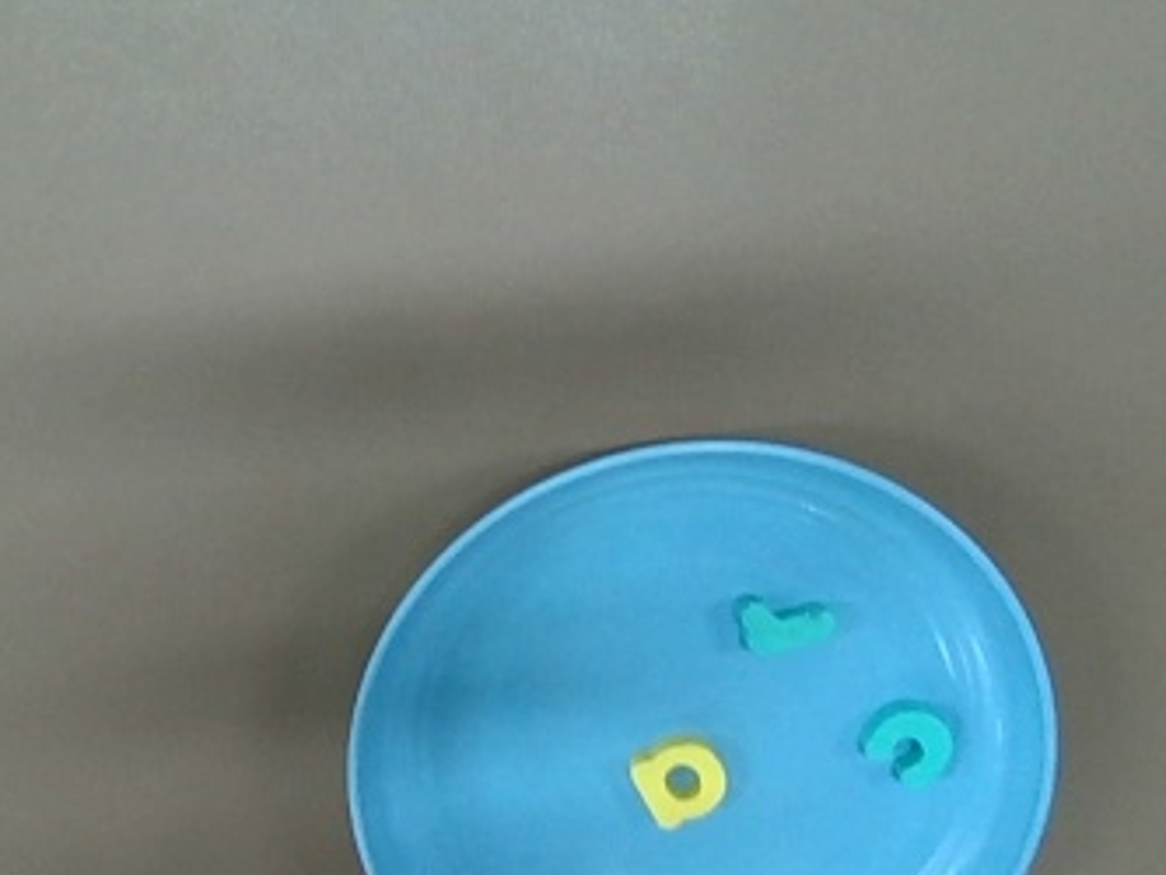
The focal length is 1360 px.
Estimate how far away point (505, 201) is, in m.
0.35
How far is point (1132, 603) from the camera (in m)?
0.39
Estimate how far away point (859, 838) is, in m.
0.41
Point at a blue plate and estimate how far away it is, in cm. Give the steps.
Position in the image: (702, 740)
Endpoints: (351, 757), (1055, 757)
Apparent span = 1055 − 351 = 704 px
Physical span ≈ 19.6 cm
Depth = focal length × physical span ÷ apparent span = 1360 × 19.6 ÷ 704 = 37.9 cm
